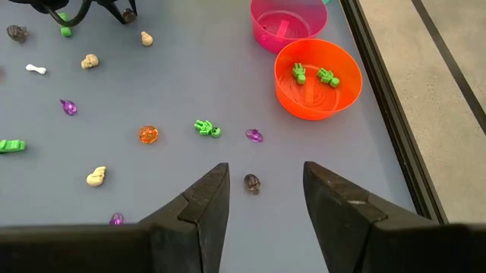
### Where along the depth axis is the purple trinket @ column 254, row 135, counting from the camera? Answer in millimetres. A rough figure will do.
329

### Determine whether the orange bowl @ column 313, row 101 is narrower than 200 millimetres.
Yes

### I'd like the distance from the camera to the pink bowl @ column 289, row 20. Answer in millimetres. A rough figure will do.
416

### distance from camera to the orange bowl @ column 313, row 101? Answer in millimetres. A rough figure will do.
356

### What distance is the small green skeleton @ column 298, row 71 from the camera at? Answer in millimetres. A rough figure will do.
362

